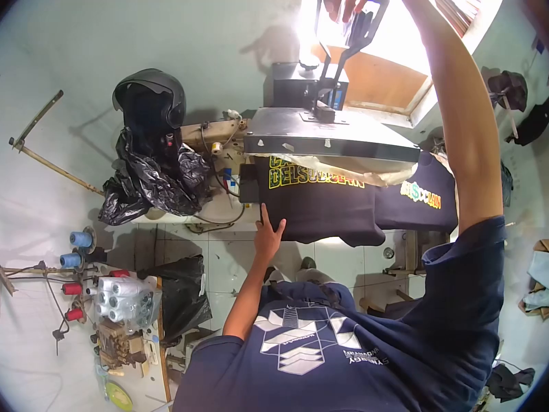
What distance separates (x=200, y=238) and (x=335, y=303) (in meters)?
1.324

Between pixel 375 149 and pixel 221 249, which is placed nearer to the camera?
pixel 375 149

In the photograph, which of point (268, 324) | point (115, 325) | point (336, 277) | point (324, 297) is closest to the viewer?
point (268, 324)

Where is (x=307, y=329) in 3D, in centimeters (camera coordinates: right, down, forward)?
(6.1, 22.2, 32.9)

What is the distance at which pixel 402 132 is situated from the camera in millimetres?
984

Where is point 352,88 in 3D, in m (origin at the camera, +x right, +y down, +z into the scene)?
(0.454, -0.672, 1.010)

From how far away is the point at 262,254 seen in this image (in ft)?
1.929

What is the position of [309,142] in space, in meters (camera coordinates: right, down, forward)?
(0.066, -0.117, 0.373)

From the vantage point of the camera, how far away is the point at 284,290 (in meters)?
0.573

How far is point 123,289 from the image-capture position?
582mm

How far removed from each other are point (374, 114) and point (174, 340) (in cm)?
158.2

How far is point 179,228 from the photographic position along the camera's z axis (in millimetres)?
1625

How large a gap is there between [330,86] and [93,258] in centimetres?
109.7

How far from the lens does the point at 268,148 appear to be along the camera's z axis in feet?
1.241

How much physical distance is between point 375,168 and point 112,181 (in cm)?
80.7

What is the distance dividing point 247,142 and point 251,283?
35.0 centimetres

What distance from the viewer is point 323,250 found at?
1576 millimetres

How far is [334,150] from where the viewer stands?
37.9 centimetres

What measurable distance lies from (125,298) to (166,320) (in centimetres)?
36.0

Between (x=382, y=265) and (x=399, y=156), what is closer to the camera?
(x=399, y=156)

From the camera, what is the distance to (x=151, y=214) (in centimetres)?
66.2

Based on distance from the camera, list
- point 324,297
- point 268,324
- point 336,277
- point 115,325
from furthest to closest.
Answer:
point 336,277 → point 115,325 → point 324,297 → point 268,324
